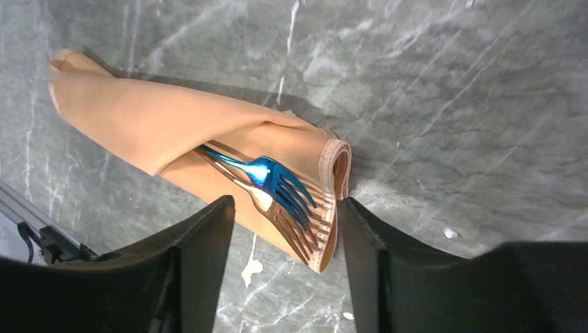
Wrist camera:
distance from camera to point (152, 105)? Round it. Depth: 21 cm.
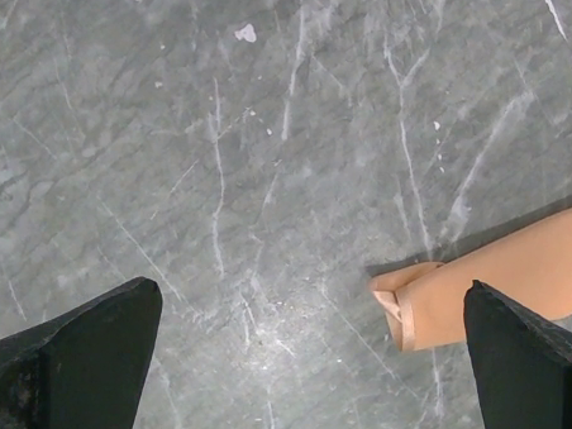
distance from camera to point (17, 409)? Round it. Depth: 9 cm.
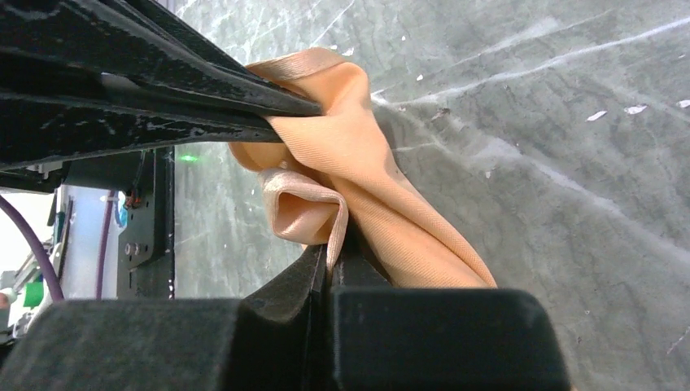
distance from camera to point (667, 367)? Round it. Depth: 9 cm.
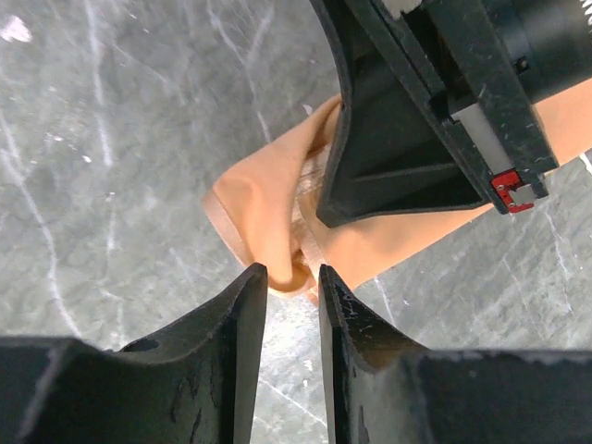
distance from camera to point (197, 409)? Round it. Depth: 6 cm.
